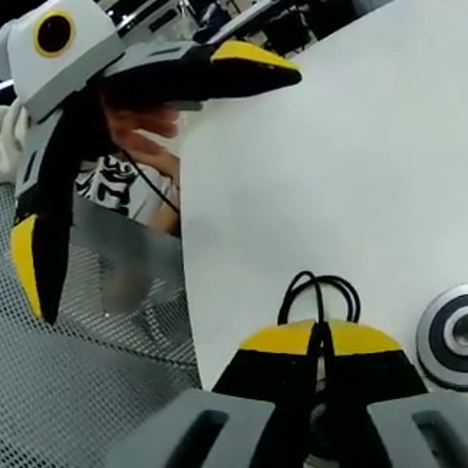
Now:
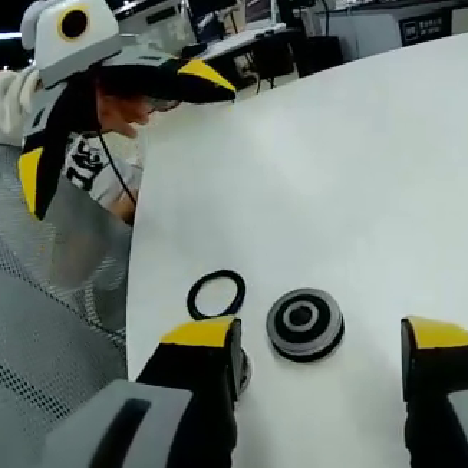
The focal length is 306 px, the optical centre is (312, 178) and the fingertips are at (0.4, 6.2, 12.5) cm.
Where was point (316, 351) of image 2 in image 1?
out of view
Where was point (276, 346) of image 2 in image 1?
[432, 375]
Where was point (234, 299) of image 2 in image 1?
[348, 311]
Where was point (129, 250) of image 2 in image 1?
[183, 266]
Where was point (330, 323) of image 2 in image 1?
out of view
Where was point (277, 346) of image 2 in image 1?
[435, 375]
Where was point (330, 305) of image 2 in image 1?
out of view
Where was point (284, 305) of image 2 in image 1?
[441, 314]
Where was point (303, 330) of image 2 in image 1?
out of view
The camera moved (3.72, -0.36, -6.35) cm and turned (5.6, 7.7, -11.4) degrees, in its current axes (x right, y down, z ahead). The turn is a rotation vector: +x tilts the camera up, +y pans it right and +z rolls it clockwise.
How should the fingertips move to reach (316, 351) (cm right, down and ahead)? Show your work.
Same point in image 1: out of view, so can't triangulate
Estimated depth ≈ 13.8 cm
Right of the camera ≈ 0.2 cm
Down from the camera ≈ 8.8 cm
From the fingertips = (right, down, depth) − fingertips = (0.2, 8.8, 13.8) − (0.4, 6.2, 12.5) = (-0.2, 2.6, 1.3) cm
If I closed now, would that point be between the fingertips? no
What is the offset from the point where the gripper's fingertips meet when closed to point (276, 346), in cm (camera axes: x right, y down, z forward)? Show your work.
Same point in image 1: (432, 375)
Lens distortion: too large to triangulate
Estimated depth ≈ 14.8 cm
Right of the camera ≈ -2.0 cm
Down from the camera ≈ 9.2 cm
From the fingertips = (right, down, depth) − fingertips = (-2.0, 9.2, 14.8) − (0.4, 6.2, 12.5) = (-2.4, 3.0, 2.3) cm
If I closed now, would that point be between the fingertips? no
